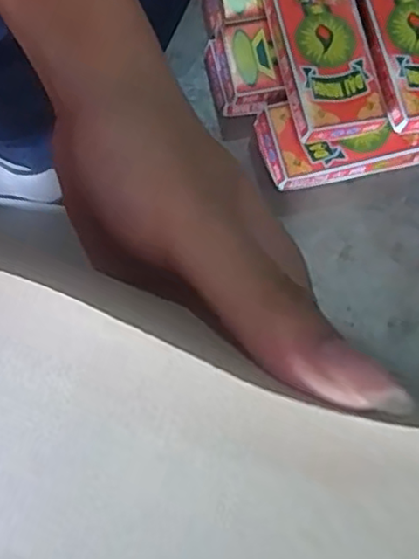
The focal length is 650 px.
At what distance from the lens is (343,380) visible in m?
0.150

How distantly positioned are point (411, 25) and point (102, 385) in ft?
1.961

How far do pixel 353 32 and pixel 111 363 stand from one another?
0.567m

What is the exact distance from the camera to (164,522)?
192 millimetres

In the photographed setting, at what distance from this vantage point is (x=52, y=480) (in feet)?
0.645

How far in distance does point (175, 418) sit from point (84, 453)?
28 millimetres

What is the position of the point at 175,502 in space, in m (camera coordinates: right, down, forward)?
(-0.010, 0.056, 0.192)

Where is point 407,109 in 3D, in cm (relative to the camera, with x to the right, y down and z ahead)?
(19.7, -17.2, 65.3)

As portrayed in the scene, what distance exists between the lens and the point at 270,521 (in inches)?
7.38

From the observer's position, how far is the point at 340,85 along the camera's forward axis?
25.34 inches

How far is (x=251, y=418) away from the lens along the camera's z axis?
0.188 metres

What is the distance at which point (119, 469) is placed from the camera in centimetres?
19.3

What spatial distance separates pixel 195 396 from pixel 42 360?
45 mm

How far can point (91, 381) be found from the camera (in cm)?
19.3

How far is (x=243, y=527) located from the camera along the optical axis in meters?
0.188

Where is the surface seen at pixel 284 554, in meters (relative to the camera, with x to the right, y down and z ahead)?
(0.017, 0.065, 0.187)
